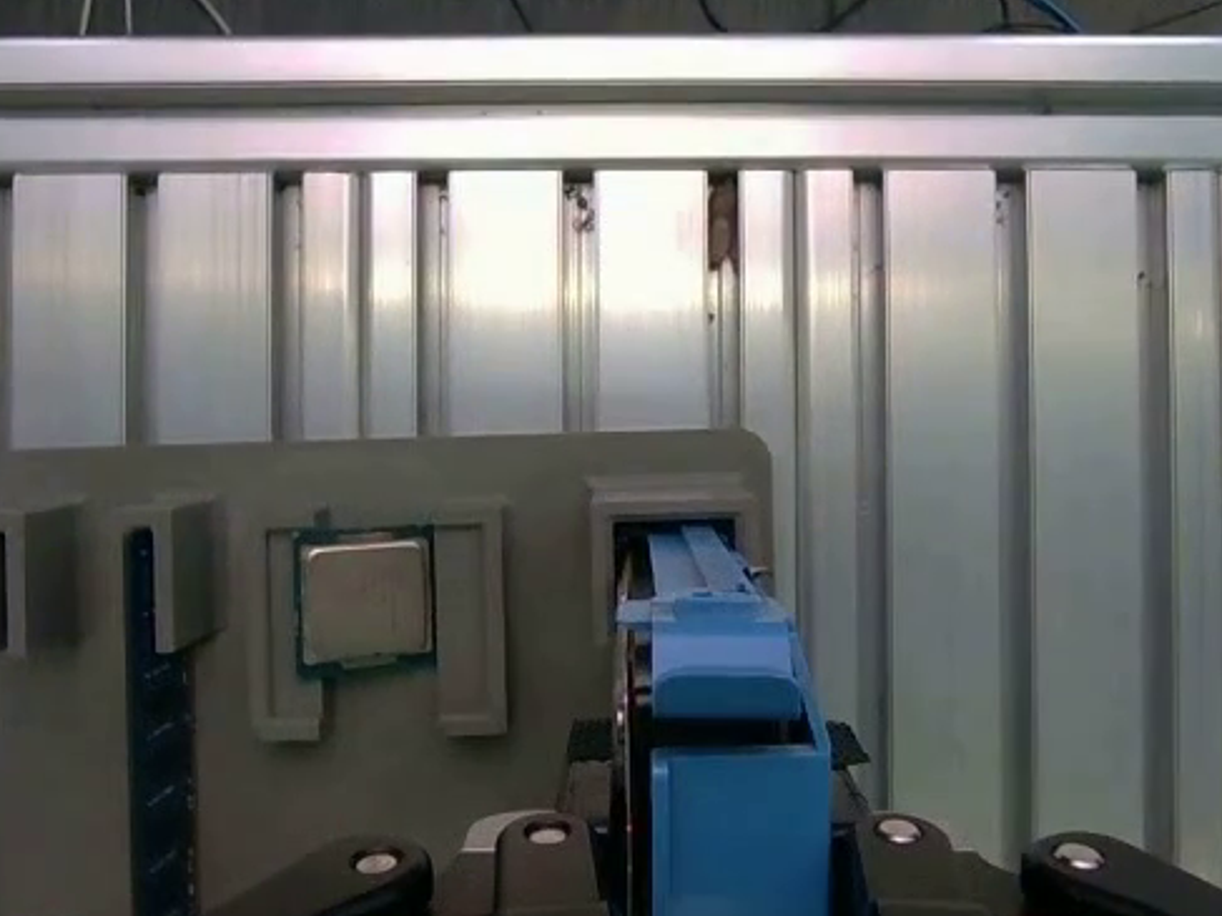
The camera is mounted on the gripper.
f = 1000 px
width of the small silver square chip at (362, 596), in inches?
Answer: Roughly 1.3 in.
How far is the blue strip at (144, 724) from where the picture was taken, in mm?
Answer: The blue strip at (144, 724) sits about 242 mm away.
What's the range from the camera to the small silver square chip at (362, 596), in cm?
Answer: I'd estimate 25.4 cm.
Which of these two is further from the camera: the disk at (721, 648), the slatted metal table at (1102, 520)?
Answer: The slatted metal table lies farther out.
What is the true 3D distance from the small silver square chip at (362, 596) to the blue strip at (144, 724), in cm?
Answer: About 6.0 cm.
